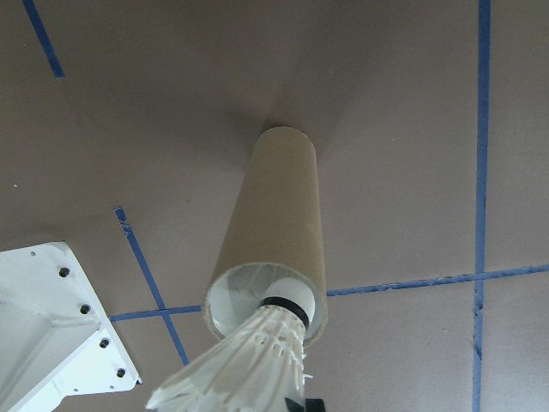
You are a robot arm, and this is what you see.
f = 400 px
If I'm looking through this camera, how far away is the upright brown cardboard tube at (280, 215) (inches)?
About 9.7 in.

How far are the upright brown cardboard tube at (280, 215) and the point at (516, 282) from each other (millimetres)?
About 373 mm.

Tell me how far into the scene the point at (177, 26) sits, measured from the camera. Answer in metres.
About 0.369 m.

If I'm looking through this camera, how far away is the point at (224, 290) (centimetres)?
About 22.1 cm.

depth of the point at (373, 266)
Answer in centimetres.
About 47.7 cm.

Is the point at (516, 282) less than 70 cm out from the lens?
Yep.

